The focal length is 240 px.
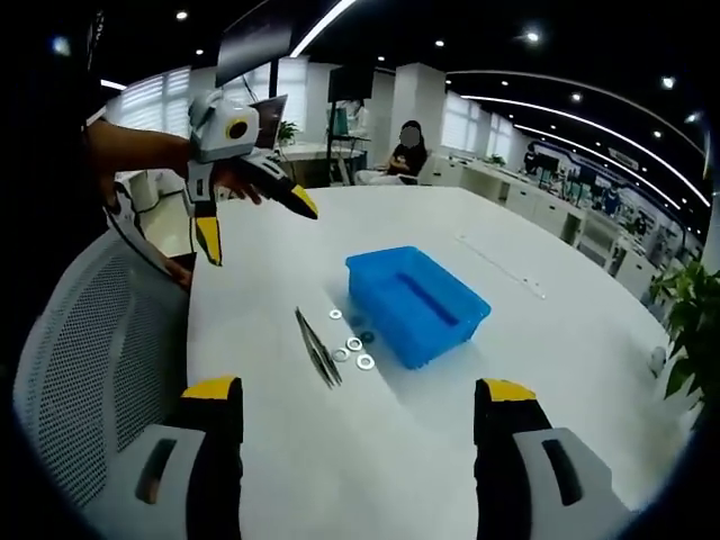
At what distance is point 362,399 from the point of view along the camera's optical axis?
20.8 centimetres

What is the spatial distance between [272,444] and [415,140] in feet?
8.45

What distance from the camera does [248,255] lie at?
39.8cm

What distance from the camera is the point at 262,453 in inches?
5.76

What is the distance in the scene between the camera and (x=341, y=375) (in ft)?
0.75

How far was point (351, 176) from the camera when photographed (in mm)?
2377

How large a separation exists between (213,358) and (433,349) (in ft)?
0.78

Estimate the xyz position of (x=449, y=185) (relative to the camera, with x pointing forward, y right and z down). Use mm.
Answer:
(3045, 1226, -1276)

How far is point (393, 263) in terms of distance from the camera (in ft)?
1.20

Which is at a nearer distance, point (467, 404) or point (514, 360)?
point (467, 404)

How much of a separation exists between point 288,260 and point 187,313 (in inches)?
7.69

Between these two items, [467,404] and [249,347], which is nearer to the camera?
[467,404]

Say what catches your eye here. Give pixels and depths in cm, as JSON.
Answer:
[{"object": "tweezers", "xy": [317, 347], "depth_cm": 25.6}]

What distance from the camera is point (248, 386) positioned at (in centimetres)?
20.0

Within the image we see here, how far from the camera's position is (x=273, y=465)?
0.459 ft

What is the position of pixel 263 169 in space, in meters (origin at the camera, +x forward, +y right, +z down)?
(0.254, -0.122, -0.130)

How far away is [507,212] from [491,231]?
401mm
